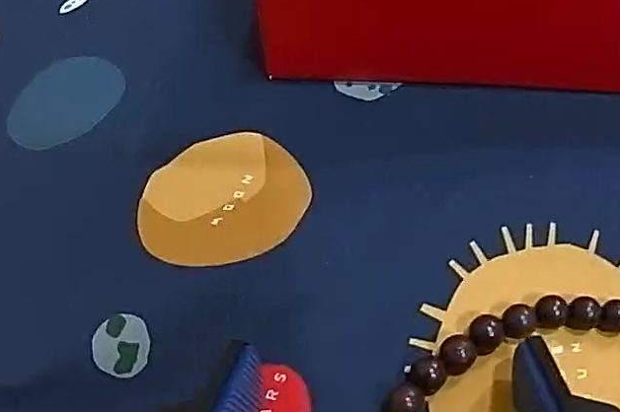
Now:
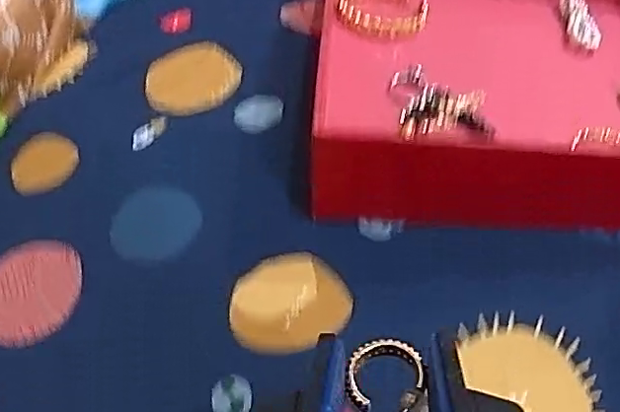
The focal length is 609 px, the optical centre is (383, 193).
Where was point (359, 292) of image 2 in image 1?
[323, 180]
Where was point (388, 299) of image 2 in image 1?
[365, 188]
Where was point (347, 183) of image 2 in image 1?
[313, 15]
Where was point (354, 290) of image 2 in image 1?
[316, 178]
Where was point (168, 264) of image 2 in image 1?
[69, 151]
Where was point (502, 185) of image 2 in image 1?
[537, 22]
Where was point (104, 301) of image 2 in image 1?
out of view
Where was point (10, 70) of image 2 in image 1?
out of view
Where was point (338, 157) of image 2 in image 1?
out of view
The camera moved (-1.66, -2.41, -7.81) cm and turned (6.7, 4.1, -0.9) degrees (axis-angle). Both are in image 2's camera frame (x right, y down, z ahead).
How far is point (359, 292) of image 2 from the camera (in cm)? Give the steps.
Match in image 1: (323, 180)
Lens distortion: small
Without the rotation = (323, 180) rotated by (-6.7, -4.1, 0.9) degrees = (278, 250)
Parallax in x = 278 - 359 = -81 px
Pixels from centre = 278 - 383 = -105 px
Depth = (focal length × move right - pixels from centre × move ahead) / parallax = (609 × (-1.66) - (-105) × (-7.81)) / (-81) = (-1010.94 - 820.05) / (-81) = -1830.99 / (-81) = 22.6 cm
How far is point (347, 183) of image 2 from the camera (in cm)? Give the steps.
Match in image 1: (313, 15)
Lens distortion: too large to triangulate
Depth by eye ≈ 24.1 cm
